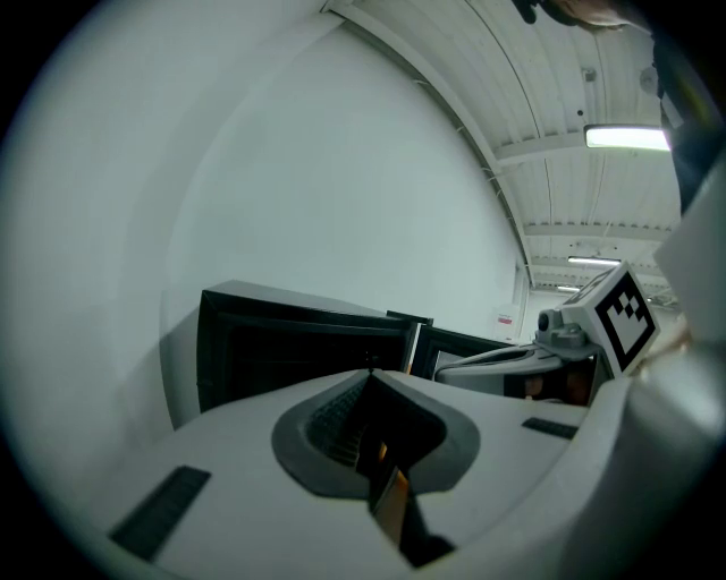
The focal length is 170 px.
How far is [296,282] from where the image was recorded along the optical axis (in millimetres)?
544

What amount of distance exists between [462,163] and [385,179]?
105.9 centimetres

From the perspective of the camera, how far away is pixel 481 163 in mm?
1468

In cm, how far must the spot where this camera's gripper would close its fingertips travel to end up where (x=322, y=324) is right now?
14.3

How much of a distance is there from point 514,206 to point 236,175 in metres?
3.020

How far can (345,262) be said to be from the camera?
64.5 cm

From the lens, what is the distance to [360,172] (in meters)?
0.635

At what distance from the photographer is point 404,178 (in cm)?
78.6

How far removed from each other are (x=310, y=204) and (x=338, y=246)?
180 millimetres

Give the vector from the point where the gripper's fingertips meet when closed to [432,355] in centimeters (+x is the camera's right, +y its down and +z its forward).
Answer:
(12.5, 8.0, 20.4)

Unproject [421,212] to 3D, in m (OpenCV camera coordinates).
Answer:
(0.311, -0.423, 0.881)

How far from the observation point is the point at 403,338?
349mm

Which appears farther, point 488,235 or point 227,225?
point 488,235

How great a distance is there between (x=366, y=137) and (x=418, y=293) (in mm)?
828

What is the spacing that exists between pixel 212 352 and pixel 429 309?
1028 millimetres

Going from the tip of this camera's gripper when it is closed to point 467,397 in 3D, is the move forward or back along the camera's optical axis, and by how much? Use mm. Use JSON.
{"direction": "back", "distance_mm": 44}

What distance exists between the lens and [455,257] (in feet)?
3.782

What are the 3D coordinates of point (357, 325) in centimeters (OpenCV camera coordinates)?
(-1.2, 6.1, 27.3)

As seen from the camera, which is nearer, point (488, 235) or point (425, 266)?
point (425, 266)

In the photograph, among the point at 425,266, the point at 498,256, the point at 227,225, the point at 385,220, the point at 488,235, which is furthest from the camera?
the point at 498,256

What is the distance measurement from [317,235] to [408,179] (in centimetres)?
60.9

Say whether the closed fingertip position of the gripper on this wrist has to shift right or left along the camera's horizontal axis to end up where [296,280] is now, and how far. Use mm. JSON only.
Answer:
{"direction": "left", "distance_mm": 235}

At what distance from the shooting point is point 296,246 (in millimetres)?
530

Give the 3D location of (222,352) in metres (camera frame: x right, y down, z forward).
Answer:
(-0.167, 0.076, 0.160)

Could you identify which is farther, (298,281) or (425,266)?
(425,266)

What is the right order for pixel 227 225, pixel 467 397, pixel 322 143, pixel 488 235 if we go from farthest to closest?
pixel 488 235 → pixel 322 143 → pixel 227 225 → pixel 467 397

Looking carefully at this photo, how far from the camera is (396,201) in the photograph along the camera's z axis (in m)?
0.766
